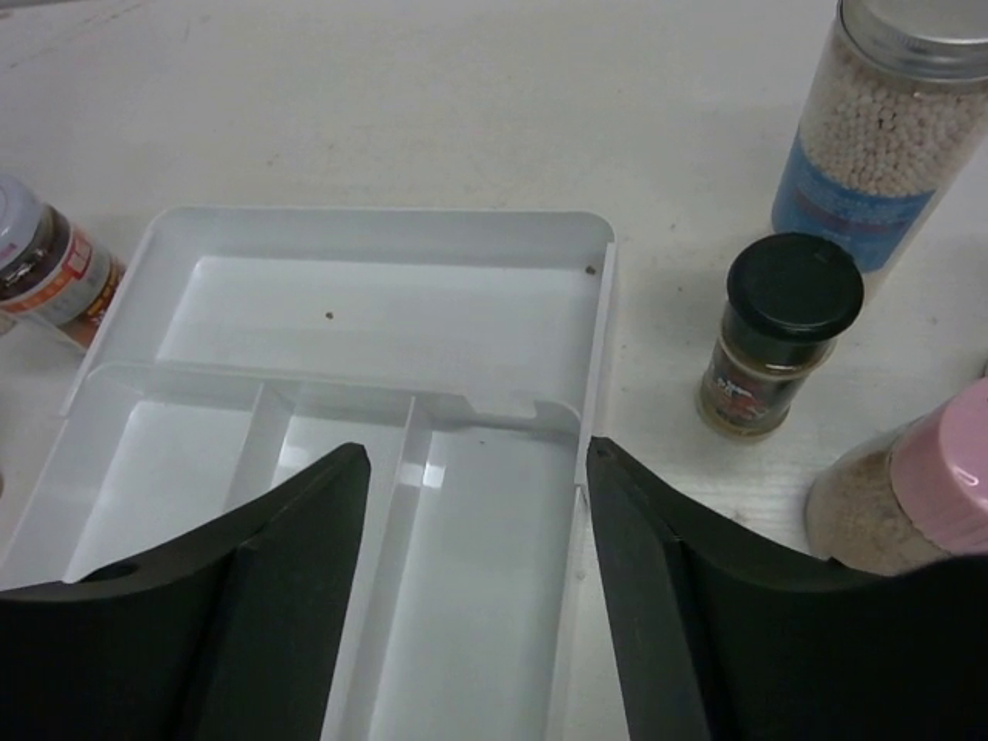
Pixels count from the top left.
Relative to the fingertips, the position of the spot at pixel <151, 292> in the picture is higher.
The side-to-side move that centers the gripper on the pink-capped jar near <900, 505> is 5.1 in to the right.
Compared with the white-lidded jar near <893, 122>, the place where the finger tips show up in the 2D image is lower.
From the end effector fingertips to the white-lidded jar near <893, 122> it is 6.7 in.
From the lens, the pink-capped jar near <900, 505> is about 7.3 in away.
